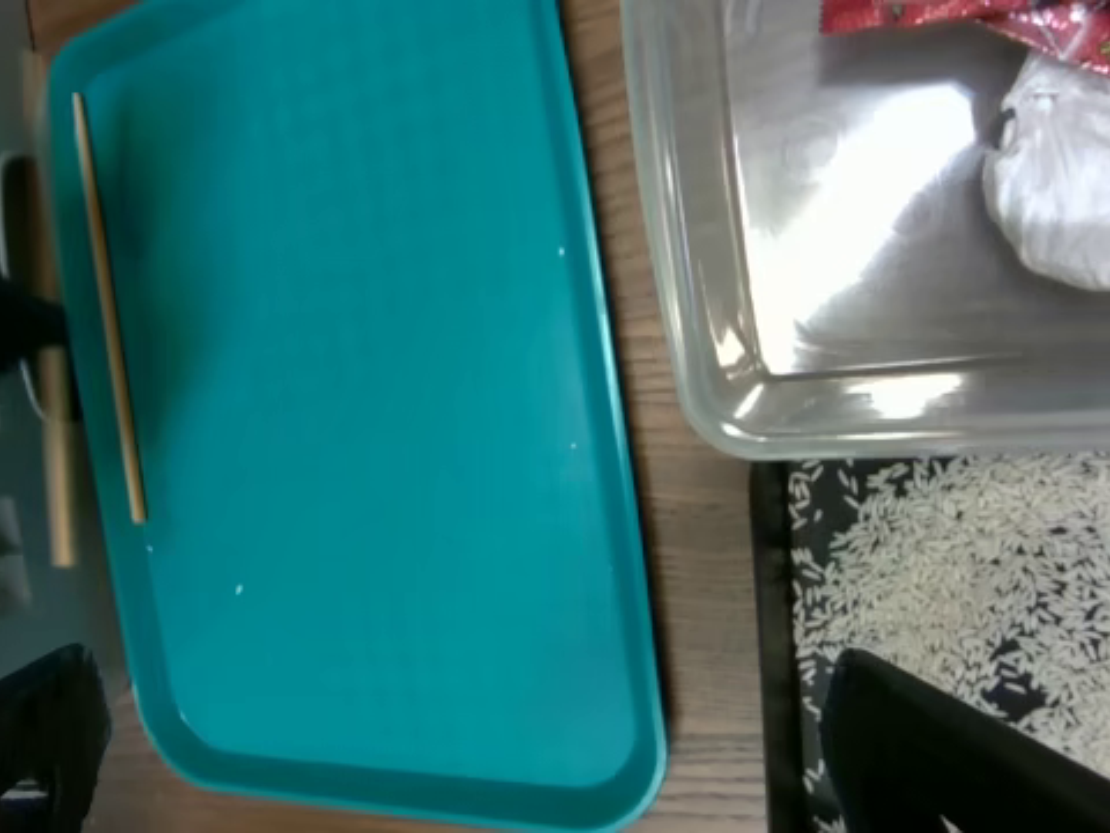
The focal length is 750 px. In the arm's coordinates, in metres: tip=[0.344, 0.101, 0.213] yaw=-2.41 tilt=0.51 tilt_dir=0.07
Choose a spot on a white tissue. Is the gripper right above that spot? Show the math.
White tissue: at (1097, 170)
Going straight down, the gripper lands at: (692, 441)
Error right in the image ≈ 0.110 m
Error up in the image ≈ 0.088 m
Image right, in the arm's axes = (cos(yaw), sin(yaw)) = (cos(-2.41), sin(-2.41)) = (-0.744, -0.668)
Image up, in the arm's axes = (-sin(yaw), cos(yaw)) = (0.668, -0.744)
Move = error right × image right + error up × image up = 0.110 × (-0.744, -0.668) + 0.088 × (0.668, -0.744) = (-0.023, -0.139) m
Target = tip + move = (0.344, 0.101) + (-0.023, -0.139) = (0.321, -0.038) m
Distance to move = √((-0.023)² + (-0.139)²) = 0.141 m
Lined up (within 0.02 m)? 0.141 ≥ 0.02, so no
